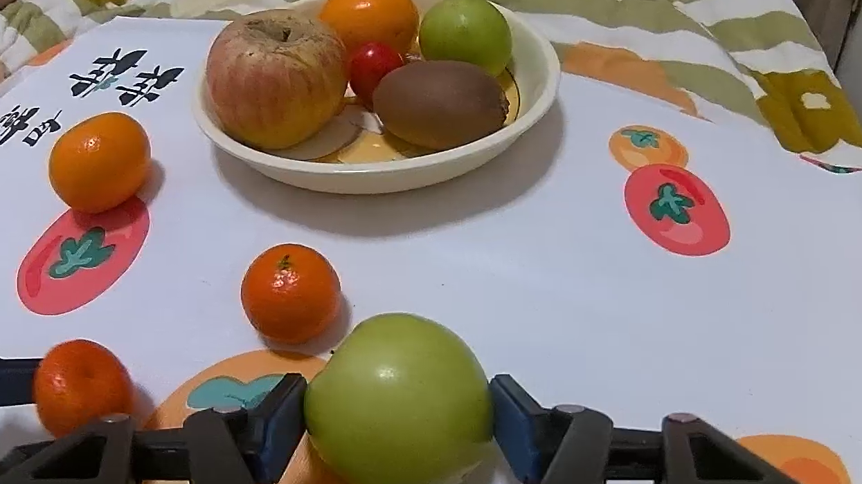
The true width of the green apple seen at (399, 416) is 4.7 centimetres.
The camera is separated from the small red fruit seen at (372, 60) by 25.7 centimetres.
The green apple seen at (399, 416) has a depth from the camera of 11.5 centimetres.
